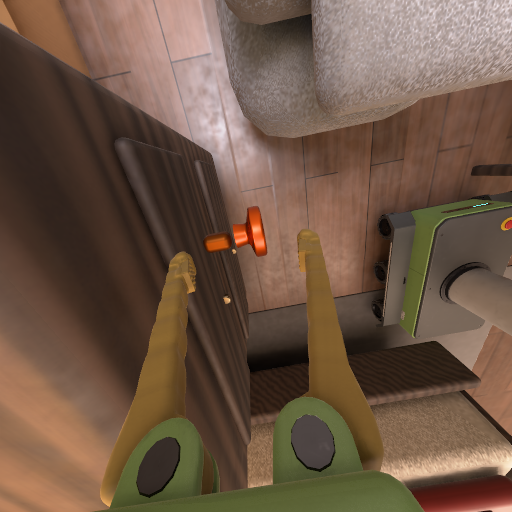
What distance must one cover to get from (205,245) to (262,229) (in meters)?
0.070

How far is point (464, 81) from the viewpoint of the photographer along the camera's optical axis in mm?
289

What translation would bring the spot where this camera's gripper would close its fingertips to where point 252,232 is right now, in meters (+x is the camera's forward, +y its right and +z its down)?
(0.030, 0.006, -0.022)

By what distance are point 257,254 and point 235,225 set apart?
1.77 inches

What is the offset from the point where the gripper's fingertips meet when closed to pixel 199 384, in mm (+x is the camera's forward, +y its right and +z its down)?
(74, -66, 177)

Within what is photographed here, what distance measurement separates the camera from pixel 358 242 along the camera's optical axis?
36.04 inches

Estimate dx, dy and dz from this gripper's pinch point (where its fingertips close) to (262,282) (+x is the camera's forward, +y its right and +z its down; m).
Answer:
(0.808, 0.045, 0.145)

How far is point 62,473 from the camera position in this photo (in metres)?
0.137

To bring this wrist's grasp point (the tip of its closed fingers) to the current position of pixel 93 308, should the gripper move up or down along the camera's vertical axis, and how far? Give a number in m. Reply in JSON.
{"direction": "down", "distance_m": 0.038}

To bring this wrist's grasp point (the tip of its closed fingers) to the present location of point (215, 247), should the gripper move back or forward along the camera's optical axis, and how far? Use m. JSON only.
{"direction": "forward", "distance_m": 0.044}

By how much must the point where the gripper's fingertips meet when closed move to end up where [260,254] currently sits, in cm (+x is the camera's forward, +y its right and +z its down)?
(4.9, 1.5, 0.2)

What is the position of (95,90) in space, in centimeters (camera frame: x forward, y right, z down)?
(16.1, -14.1, -14.5)

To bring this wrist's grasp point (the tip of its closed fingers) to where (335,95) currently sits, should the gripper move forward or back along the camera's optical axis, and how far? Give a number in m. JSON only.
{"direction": "forward", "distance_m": 0.111}

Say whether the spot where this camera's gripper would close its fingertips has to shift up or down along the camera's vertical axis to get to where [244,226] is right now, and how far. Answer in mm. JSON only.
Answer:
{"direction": "up", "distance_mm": 32}

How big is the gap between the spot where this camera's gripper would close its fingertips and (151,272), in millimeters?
101

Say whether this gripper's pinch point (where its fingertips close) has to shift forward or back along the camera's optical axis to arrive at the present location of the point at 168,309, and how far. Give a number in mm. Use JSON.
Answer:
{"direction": "back", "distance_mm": 74}

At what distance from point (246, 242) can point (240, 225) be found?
0.073 feet

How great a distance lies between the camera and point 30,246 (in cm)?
9.3

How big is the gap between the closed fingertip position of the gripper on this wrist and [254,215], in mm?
54

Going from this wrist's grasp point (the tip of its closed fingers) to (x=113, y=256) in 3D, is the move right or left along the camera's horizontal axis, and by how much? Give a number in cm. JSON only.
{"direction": "left", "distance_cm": 10.2}
